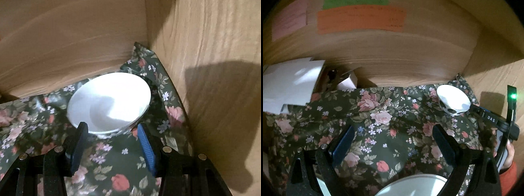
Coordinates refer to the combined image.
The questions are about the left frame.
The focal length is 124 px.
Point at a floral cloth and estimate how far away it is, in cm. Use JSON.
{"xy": [107, 183], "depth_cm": 15.1}
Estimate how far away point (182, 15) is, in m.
0.101
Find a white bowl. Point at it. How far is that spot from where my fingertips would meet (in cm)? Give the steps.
Where the fingertips would meet: pixel (113, 129), depth ≈ 12.9 cm
White bowl: pixel (109, 101), depth ≈ 25.9 cm
Ahead = object depth - fingertip depth = 25.9 - 12.9 = 13.0 cm
Right of the fingertips ≈ -0.7 cm
Down from the fingertips ≈ -2.5 cm
Total distance = sqrt(ahead^2 + right^2 + down^2) = sqrt(13.0^2 + (-0.7)^2 + (-2.5)^2) = 13.3 cm
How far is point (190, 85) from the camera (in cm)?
13.2
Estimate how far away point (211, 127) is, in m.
0.100
